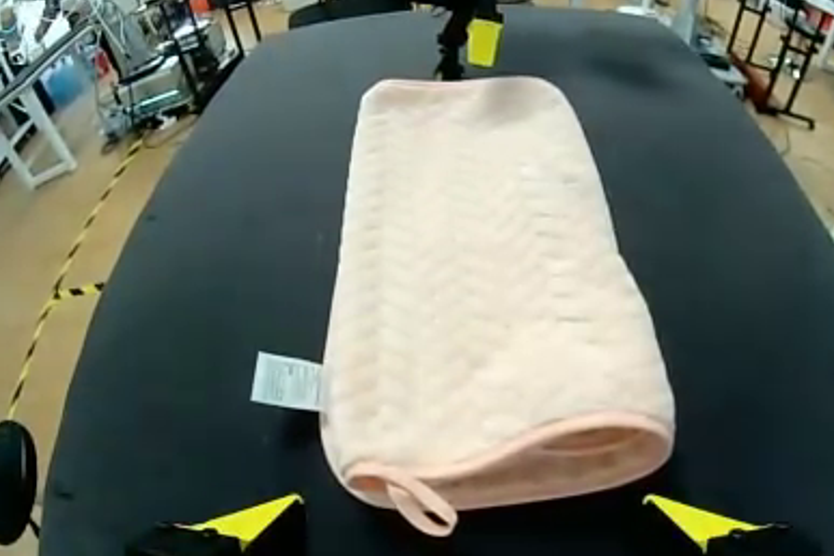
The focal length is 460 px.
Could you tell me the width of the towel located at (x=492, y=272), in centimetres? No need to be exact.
17
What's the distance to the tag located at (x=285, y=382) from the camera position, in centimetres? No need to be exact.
24
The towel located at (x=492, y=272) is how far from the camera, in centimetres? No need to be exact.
26
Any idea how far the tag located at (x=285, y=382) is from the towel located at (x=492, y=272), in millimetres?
132
